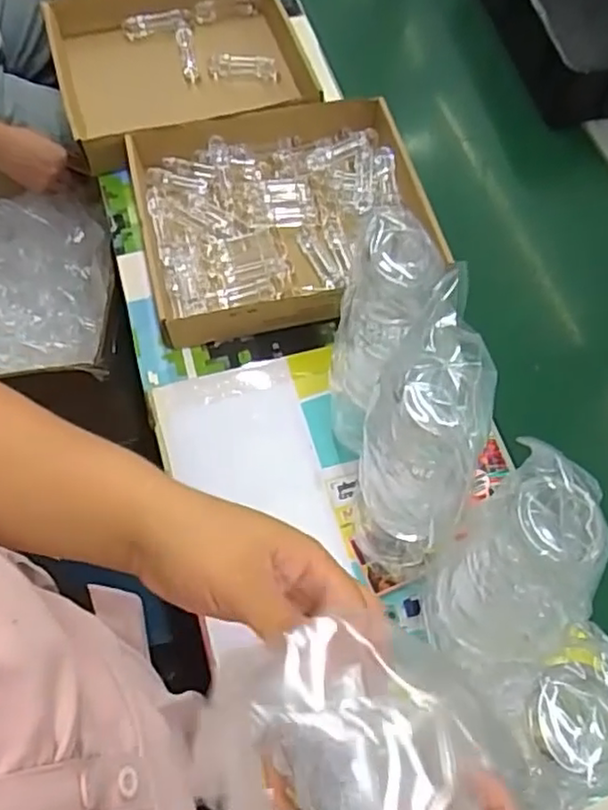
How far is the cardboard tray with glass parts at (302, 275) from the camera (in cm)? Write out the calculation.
Endpoints: (143, 248), (427, 194)
Physical span ≈ 33.6 cm
Span in the image = √((427 − 143)² + (248 − 194)²) = 289 px
Focal length ≈ 660 px
Depth = focal length × physical span ÷ span in the image = 660 × 33.6 ÷ 289 = 76.7 cm
